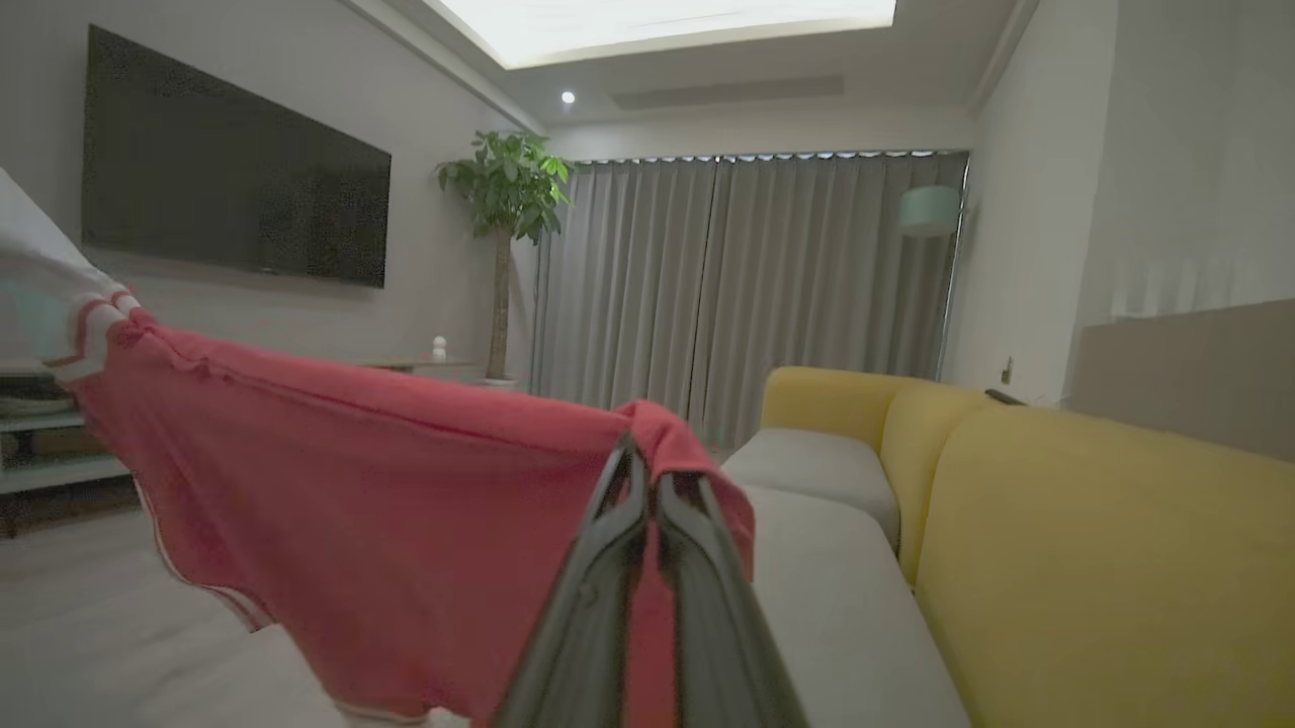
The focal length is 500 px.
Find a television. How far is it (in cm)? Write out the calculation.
Pixel: (227, 183)
Opposite edges: (220, 264), (246, 91)
Span in pixels = √((246 - 220)² + (264 - 91)²) = 175 px
True span ≈ 69.3 cm
Depth = focal length × true span / span in pixels = 500 × 69.3 / 175 = 198.0 cm
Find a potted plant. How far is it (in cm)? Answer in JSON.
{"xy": [506, 180], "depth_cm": 293.6}
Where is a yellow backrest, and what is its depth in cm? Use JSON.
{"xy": [1108, 567], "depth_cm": 44.8}
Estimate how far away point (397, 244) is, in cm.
275.5
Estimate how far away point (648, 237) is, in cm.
363.7
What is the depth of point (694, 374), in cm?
358.2
